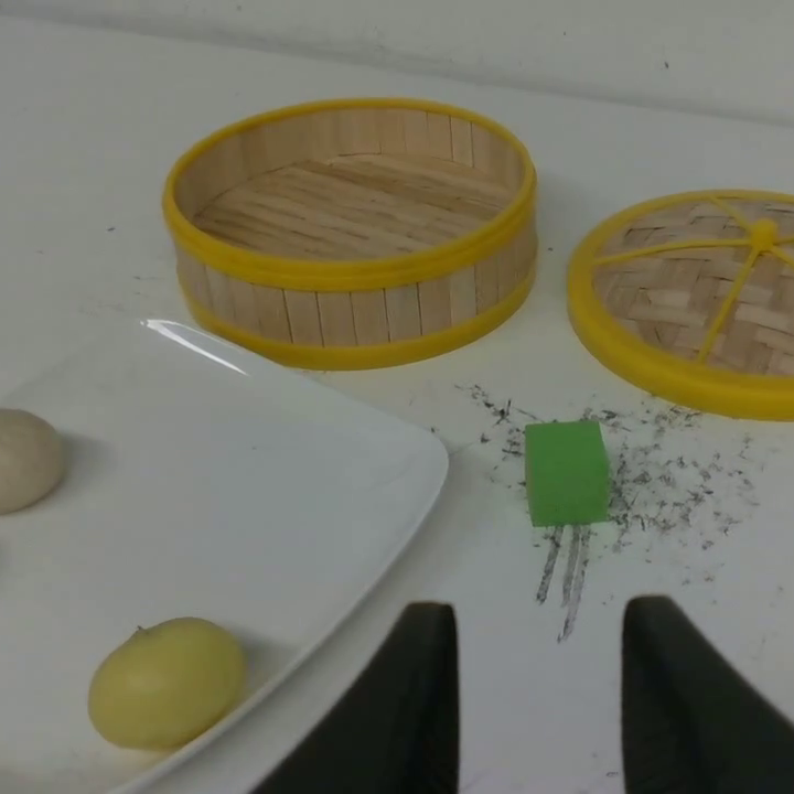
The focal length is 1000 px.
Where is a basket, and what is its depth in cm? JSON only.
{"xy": [350, 202], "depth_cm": 64.6}
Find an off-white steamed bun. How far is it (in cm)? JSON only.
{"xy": [2, 453], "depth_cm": 45.3}
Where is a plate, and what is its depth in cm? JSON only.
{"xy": [237, 508], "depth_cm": 46.5}
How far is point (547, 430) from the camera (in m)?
0.46
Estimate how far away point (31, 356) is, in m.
0.57
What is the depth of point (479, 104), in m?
0.84
